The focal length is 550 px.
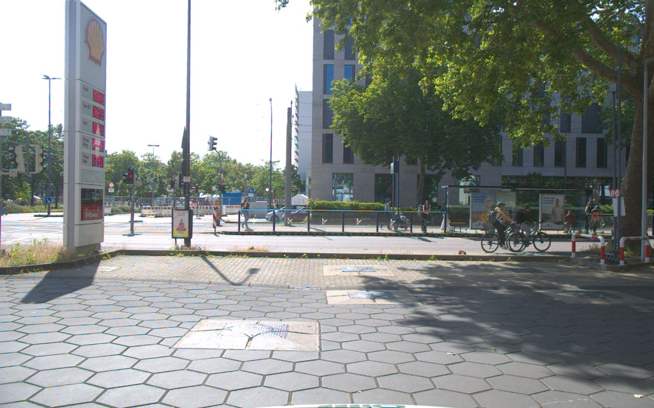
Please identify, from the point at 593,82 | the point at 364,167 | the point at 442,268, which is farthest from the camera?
the point at 364,167

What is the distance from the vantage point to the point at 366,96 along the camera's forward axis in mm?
47798

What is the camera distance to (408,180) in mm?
65147

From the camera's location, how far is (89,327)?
21.4ft

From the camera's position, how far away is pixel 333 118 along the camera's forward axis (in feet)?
181

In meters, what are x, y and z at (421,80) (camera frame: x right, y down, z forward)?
(3.53, -4.53, 21.69)

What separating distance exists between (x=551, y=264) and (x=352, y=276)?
5.52 metres

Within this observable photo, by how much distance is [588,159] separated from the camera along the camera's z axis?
214ft

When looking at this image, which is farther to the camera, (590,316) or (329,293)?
(329,293)

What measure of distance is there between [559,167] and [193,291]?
63.2 metres

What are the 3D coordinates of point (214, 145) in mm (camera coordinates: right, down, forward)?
(-9694, -4355, 45070)

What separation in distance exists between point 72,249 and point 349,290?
728 cm

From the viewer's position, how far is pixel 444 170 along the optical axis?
65.2 meters

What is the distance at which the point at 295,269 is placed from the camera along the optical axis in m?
12.5

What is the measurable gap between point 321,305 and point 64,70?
29.9ft

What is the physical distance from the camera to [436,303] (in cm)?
888

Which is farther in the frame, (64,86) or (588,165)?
(588,165)

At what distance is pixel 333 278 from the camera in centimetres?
1155

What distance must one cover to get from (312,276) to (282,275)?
0.66 m

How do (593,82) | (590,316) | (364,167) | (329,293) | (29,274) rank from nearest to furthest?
(590,316)
(329,293)
(29,274)
(593,82)
(364,167)

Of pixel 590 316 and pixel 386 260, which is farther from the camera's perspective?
pixel 386 260

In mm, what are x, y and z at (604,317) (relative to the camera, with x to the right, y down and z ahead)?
(3823, 1568, 7735)

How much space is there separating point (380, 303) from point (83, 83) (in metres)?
9.46
